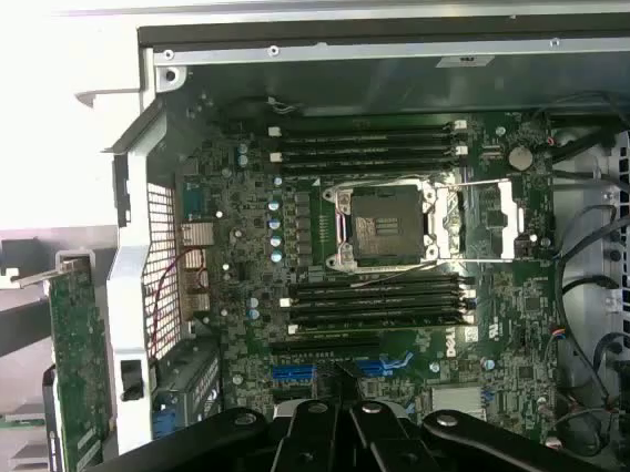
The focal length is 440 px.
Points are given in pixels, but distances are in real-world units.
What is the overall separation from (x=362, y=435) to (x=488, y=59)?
0.222 m

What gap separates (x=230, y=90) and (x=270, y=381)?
0.753 feet

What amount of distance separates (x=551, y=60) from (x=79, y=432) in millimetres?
385

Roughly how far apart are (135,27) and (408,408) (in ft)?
1.081

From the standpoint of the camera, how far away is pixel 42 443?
361 millimetres

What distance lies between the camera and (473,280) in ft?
1.178

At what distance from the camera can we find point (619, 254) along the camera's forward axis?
37.3 centimetres

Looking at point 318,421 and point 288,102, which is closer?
point 318,421

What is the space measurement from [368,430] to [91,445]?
31.6cm

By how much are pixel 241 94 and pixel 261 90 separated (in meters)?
0.014

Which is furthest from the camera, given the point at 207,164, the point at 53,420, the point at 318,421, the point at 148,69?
the point at 207,164

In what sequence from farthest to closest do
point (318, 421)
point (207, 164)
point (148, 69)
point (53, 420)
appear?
1. point (207, 164)
2. point (53, 420)
3. point (148, 69)
4. point (318, 421)

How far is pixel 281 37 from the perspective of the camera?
8.12 inches

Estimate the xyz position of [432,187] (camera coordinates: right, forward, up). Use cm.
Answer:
(9.5, 35.5, 3.9)

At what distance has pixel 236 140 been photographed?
0.355 metres

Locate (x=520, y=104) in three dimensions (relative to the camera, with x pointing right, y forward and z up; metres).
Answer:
(0.163, 0.345, 0.104)

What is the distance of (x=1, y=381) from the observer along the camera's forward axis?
14.37 inches

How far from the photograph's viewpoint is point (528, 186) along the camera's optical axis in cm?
36.2

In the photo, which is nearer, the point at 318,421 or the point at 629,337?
the point at 318,421

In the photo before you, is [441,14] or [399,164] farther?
[399,164]

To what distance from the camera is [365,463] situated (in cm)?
9.1

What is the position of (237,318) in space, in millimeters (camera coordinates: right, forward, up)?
(-63, 358, -68)

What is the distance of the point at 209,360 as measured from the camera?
31.9cm
